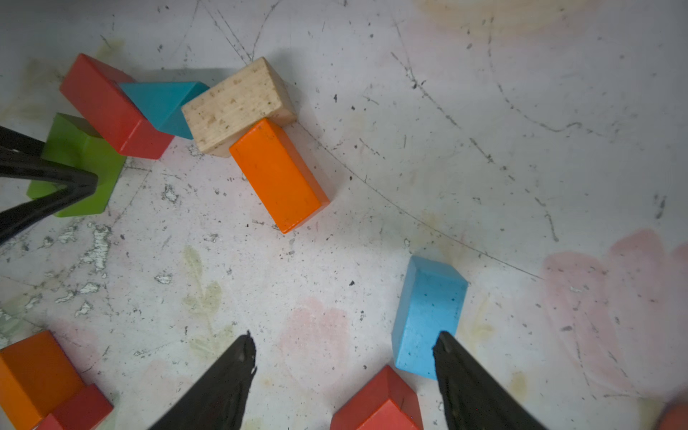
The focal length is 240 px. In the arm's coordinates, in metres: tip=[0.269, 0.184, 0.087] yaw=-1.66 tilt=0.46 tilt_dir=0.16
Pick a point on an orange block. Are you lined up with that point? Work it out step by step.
Orange block: at (290, 193)
Spot straight below the gripper: (355, 286)
Gap right in the image ~ -0.036 m
Gap up in the image ~ 0.060 m
Image right, in the arm's axes = (cos(yaw), sin(yaw)) = (cos(-1.66), sin(-1.66)) = (-0.089, -0.996)
Image up, in the arm's axes = (-sin(yaw), cos(yaw)) = (0.996, -0.089)
Move = gap right * image right + gap up * image up = -0.036 * (-0.089, -0.996) + 0.060 * (0.996, -0.089) = (0.063, 0.031) m
Target = tip + move = (0.269, 0.184) + (0.063, 0.031) = (0.332, 0.215) m
Length of the move = sqrt(0.063**2 + 0.031**2) = 0.070 m
Lined up (within 0.02 m)? 0.070 >= 0.02, so no
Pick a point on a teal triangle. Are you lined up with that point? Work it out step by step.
Teal triangle: at (158, 99)
Spot straight below the gripper: (355, 286)
Gap right in the image ~ -0.120 m
Gap up in the image ~ 0.114 m
Image right, in the arm's axes = (cos(yaw), sin(yaw)) = (cos(-1.66), sin(-1.66)) = (-0.089, -0.996)
Image up, in the arm's axes = (-sin(yaw), cos(yaw)) = (0.996, -0.089)
Move = gap right * image right + gap up * image up = -0.120 * (-0.089, -0.996) + 0.114 * (0.996, -0.089) = (0.124, 0.109) m
Target = tip + move = (0.269, 0.184) + (0.124, 0.109) = (0.393, 0.293) m
Length of the move = sqrt(0.124**2 + 0.109**2) = 0.165 m
Lined up (within 0.02 m)? 0.165 >= 0.02, so no
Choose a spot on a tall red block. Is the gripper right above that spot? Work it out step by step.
Tall red block: at (89, 87)
Spot straight below the gripper: (355, 286)
Gap right in the image ~ -0.170 m
Gap up in the image ~ 0.123 m
Image right, in the arm's axes = (cos(yaw), sin(yaw)) = (cos(-1.66), sin(-1.66)) = (-0.089, -0.996)
Image up, in the arm's axes = (-sin(yaw), cos(yaw)) = (0.996, -0.089)
Move = gap right * image right + gap up * image up = -0.170 * (-0.089, -0.996) + 0.123 * (0.996, -0.089) = (0.138, 0.158) m
Target = tip + move = (0.269, 0.184) + (0.138, 0.158) = (0.407, 0.342) m
Length of the move = sqrt(0.138**2 + 0.158**2) = 0.210 m
Lined up (within 0.02 m)? 0.210 >= 0.02, so no
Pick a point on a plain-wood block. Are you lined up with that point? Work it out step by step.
Plain-wood block: at (249, 97)
Spot straight below the gripper: (355, 286)
Gap right in the image ~ -0.060 m
Gap up in the image ~ 0.112 m
Image right, in the arm's axes = (cos(yaw), sin(yaw)) = (cos(-1.66), sin(-1.66)) = (-0.089, -0.996)
Image up, in the arm's axes = (-sin(yaw), cos(yaw)) = (0.996, -0.089)
Move = gap right * image right + gap up * image up = -0.060 * (-0.089, -0.996) + 0.112 * (0.996, -0.089) = (0.117, 0.050) m
Target = tip + move = (0.269, 0.184) + (0.117, 0.050) = (0.386, 0.234) m
Length of the move = sqrt(0.117**2 + 0.050**2) = 0.127 m
Lined up (within 0.02 m)? 0.127 >= 0.02, so no
